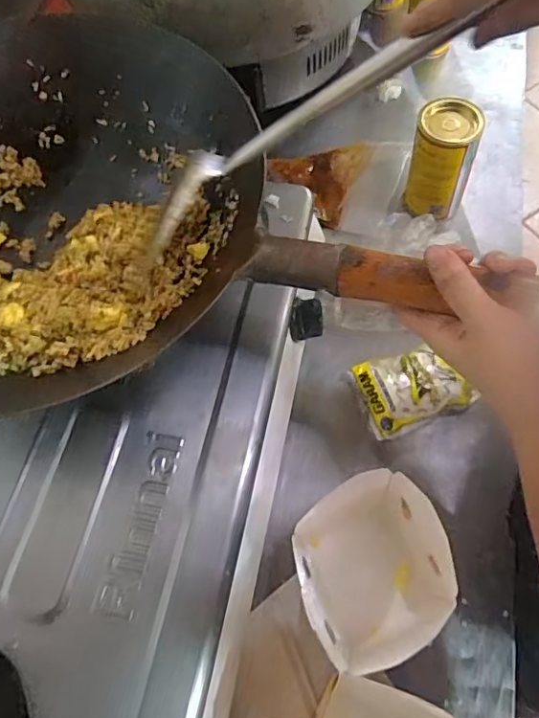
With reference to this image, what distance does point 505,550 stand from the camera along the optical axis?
0.555 m

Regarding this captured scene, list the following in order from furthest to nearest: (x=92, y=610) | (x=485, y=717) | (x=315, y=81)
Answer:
(x=315, y=81) > (x=485, y=717) > (x=92, y=610)

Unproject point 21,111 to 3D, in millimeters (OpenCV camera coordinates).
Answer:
(-255, -258, 516)

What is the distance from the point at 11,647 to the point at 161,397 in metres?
0.199

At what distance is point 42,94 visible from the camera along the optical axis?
1.685ft

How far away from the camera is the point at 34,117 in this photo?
1.708 feet

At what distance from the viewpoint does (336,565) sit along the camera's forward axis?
0.554 metres

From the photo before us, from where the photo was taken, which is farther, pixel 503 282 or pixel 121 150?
pixel 121 150

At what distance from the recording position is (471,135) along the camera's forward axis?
21.06 inches

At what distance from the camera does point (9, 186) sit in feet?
1.719

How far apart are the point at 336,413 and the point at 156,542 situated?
0.795ft

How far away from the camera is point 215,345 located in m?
0.500

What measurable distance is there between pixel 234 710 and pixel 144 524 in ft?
0.549

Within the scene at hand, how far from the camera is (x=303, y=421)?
0.606 m

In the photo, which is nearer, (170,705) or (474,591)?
(170,705)

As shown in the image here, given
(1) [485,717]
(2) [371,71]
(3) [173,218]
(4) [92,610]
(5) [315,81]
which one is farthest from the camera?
(5) [315,81]

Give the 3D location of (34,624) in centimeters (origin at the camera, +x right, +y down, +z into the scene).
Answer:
(-16.8, 18.2, 43.3)

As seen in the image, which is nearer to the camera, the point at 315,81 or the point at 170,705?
the point at 170,705

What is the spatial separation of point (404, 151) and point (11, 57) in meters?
0.480

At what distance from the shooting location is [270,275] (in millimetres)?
385

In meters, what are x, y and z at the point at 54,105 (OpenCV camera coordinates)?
(-0.224, -0.266, 0.519)

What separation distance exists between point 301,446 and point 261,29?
0.458 m

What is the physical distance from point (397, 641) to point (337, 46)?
680 millimetres
